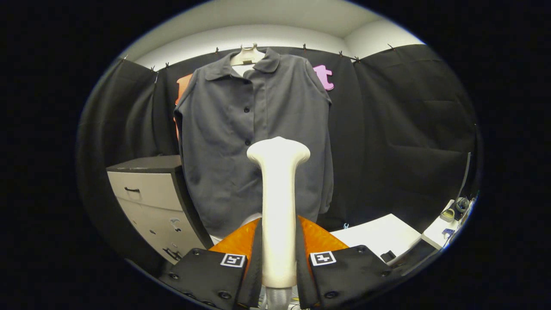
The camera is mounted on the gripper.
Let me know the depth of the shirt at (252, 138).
34.6 centimetres
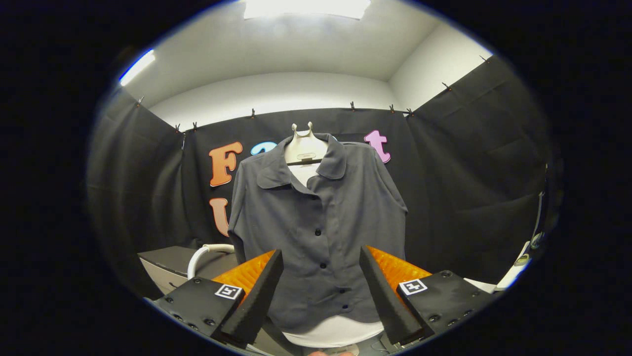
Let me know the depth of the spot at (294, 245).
34.1 centimetres
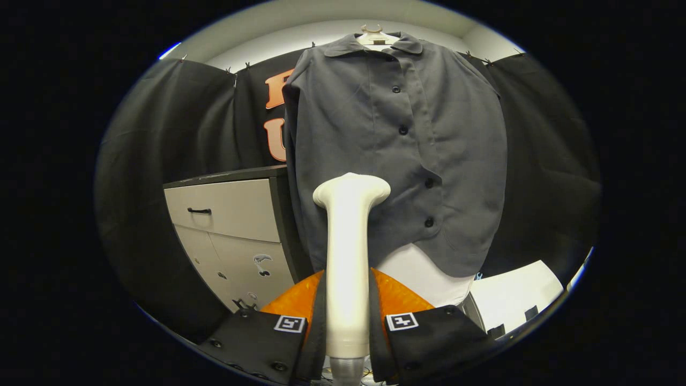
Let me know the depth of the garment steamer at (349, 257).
12.2 centimetres
